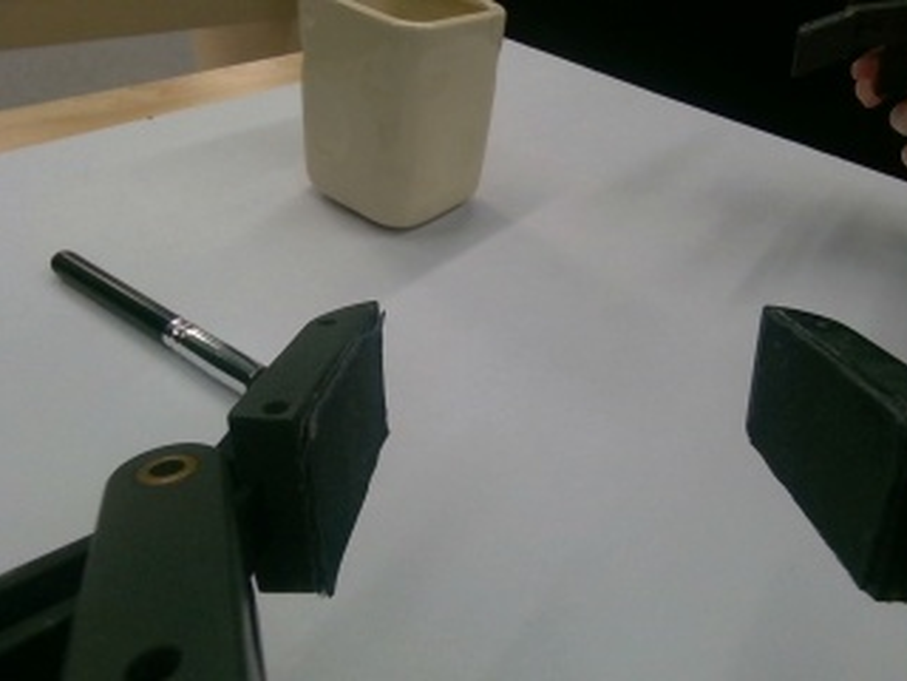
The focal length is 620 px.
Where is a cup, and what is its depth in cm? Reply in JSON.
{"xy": [401, 55], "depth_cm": 27.0}
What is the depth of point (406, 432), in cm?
23.5
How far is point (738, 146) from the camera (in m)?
0.51
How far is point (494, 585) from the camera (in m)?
0.20
